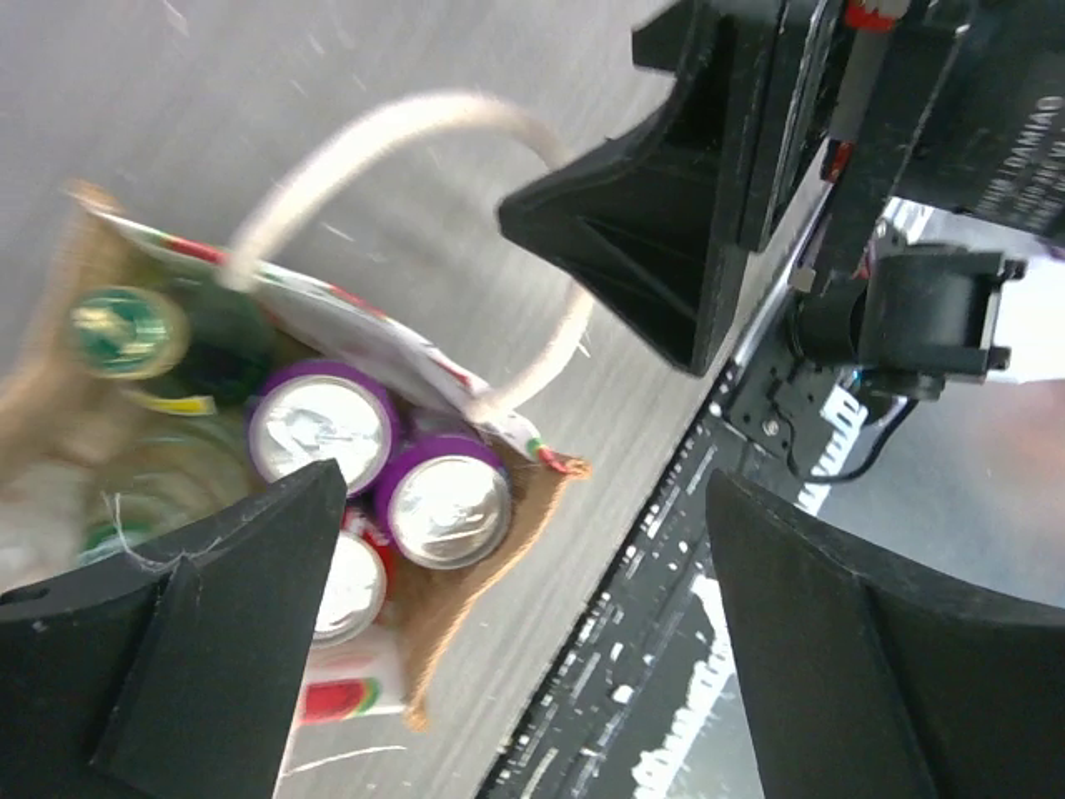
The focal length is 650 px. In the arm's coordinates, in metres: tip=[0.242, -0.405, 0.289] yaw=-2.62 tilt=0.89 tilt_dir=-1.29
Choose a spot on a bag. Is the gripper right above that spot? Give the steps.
Bag: pixel (483, 583)
Where the gripper would land: (424, 425)
Error right in the picture ≈ 0.018 m
Error up in the picture ≈ -0.063 m
Picture right, in the arm's axes = (cos(yaw), sin(yaw)) = (cos(-2.62), sin(-2.62)) = (-0.867, -0.498)
Picture up, in the arm's axes = (-sin(yaw), cos(yaw)) = (0.498, -0.867)
Move = error right · picture right + error up · picture up = 0.018 · (-0.867, -0.498) + (-0.063) · (0.498, -0.867) = (-0.047, 0.046) m
New position = tip + move = (0.242, -0.405) + (-0.047, 0.046) = (0.195, -0.359) m
Distance to move = √((-0.047)² + 0.046²) = 0.066 m
Lined up (within 0.02 m)? 0.066 ≥ 0.02, so no
